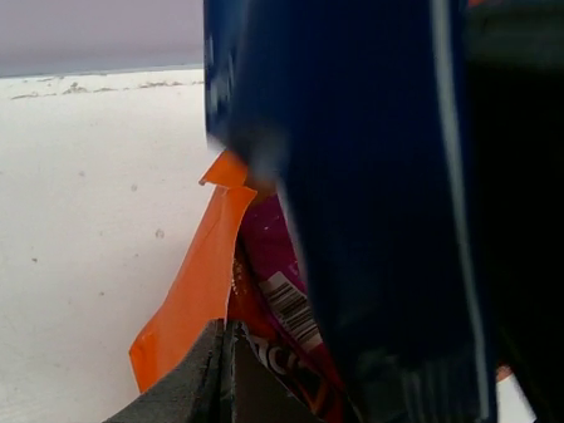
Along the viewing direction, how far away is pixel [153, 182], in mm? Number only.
418

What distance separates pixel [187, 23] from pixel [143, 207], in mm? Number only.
173

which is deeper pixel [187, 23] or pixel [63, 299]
pixel [187, 23]

